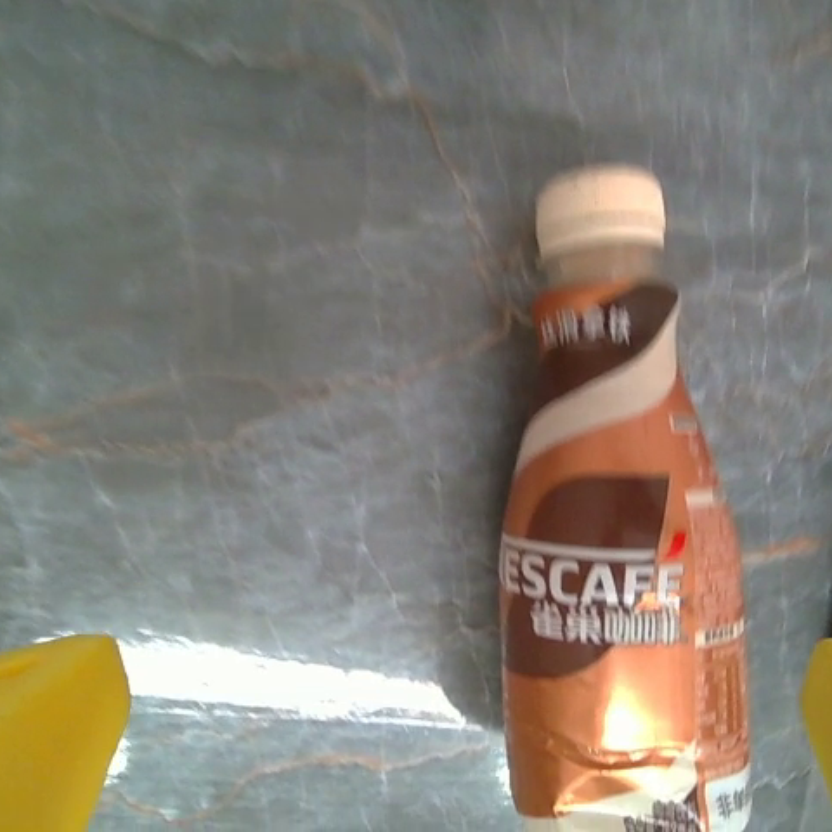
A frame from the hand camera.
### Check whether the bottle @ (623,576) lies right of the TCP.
yes

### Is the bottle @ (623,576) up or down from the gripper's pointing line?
down

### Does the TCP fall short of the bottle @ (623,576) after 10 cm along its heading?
no

